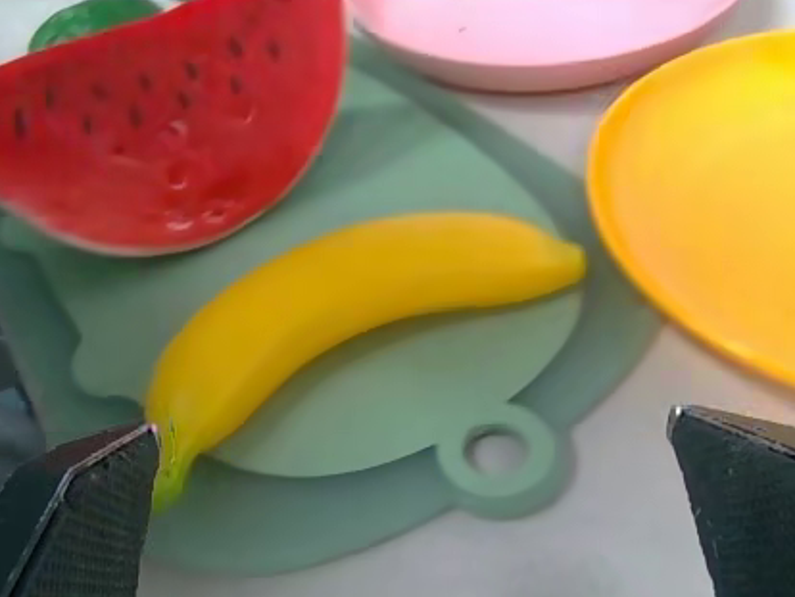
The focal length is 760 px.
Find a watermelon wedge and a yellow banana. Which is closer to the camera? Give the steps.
Watermelon wedge: pixel (143, 137), depth ≈ 27.1 cm
Yellow banana: pixel (350, 281), depth ≈ 23.4 cm
Depths: 23.4 < 27.1
Closer: yellow banana
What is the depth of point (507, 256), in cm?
23.9
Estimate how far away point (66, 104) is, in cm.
25.5
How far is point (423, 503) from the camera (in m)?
0.215
